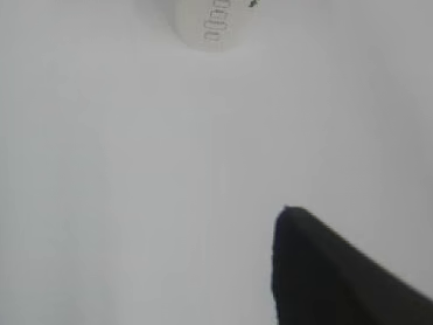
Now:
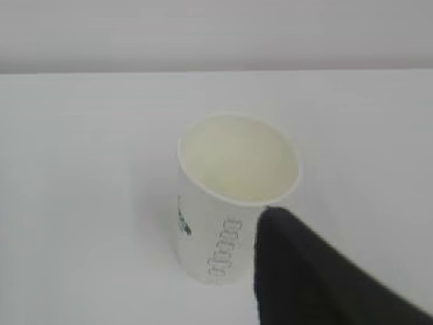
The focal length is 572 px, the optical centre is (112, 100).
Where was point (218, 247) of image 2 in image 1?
[215, 5]
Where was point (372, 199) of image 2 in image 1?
out of view
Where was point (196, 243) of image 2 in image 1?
[194, 5]
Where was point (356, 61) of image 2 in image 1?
out of view
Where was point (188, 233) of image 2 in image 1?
out of view
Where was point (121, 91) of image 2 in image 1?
out of view
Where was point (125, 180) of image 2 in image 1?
out of view
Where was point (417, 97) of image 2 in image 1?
out of view
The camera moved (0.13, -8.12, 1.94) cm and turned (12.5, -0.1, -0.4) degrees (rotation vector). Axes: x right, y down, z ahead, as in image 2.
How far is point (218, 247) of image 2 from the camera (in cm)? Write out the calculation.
Same point in image 1: (215, 5)
Lens distortion: small
With the camera's turn undone = (215, 5) rotated by (-12.5, 0.1, 0.4) degrees = (215, 131)
Disparity in y = 131 - 247 = -116 px
Pixels from centre = 131 - 100 = 31 px
Depth = (focal length * move down - pixels from centre * move ahead) / disparity = (572 * (-8.12) - 31 * 1.94) / (-116) = (-4644.64 - 60.14) / (-116) = -4704.78 / (-116) = 40.6 cm
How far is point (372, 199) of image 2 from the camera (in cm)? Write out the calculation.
Same point in image 1: out of view, so can't triangulate
Estimated depth ~ 52.8 cm
